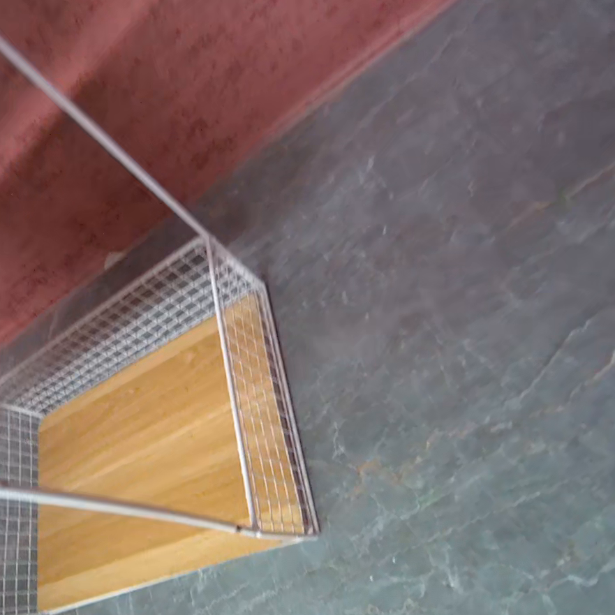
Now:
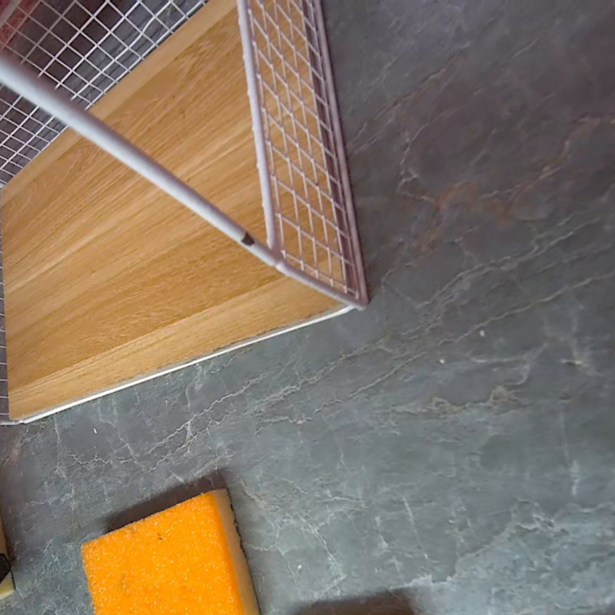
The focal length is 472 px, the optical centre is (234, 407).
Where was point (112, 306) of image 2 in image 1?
[132, 522]
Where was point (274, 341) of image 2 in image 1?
[256, 556]
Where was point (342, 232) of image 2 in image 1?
[298, 486]
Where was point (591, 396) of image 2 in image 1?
[463, 608]
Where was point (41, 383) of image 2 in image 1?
[68, 581]
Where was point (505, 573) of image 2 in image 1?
out of view
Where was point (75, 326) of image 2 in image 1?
[100, 535]
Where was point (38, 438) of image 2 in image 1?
out of view
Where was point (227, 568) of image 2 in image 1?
out of view
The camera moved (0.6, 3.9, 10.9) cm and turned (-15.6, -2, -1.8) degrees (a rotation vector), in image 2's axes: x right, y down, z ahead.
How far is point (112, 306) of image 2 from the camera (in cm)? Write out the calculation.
Match in image 1: (132, 522)
Lens distortion: small, but non-square pixels can throw off triangulation
Depth ≈ 31.2 cm
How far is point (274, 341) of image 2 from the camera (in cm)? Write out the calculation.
Match in image 1: (256, 556)
Lens distortion: small, but non-square pixels can throw off triangulation
Depth ≈ 25.3 cm
